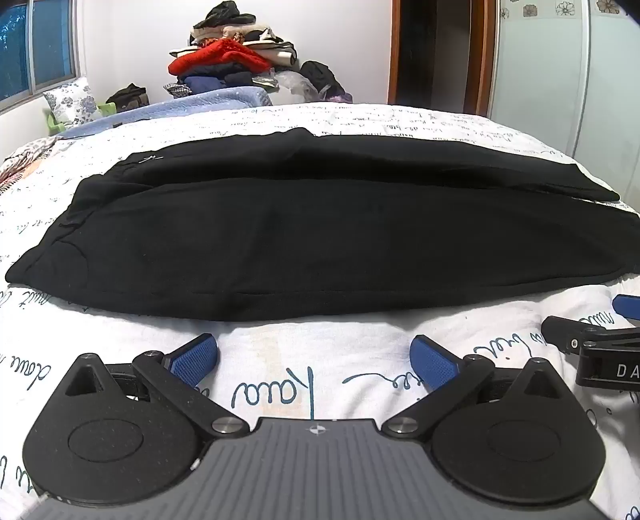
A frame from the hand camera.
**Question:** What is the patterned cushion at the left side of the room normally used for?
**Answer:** Resting or supporting the head or back

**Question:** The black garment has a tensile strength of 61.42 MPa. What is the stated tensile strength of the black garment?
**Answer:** The stated tensile strength of the black garment is 61.42 MPa.

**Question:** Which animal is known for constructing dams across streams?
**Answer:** The beaver

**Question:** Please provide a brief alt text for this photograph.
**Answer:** A robotic gripper is positioned in front of a black garment laid out on a bed.

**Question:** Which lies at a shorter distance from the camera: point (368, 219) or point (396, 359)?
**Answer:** point (396, 359)

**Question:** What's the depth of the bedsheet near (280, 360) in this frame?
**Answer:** ~5in

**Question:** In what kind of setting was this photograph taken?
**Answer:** The photograph was taken in a bedroom.

